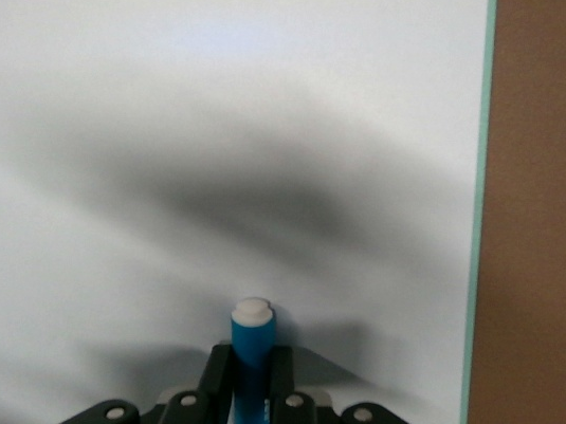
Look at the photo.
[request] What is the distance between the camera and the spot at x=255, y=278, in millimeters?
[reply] Roughly 159 mm
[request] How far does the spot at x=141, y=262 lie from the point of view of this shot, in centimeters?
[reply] Roughly 15.8 cm
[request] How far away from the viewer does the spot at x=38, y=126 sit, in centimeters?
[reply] Roughly 14.9 cm
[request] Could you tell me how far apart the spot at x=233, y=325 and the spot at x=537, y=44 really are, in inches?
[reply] Roughly 5.8 in
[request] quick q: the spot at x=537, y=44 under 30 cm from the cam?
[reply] Yes
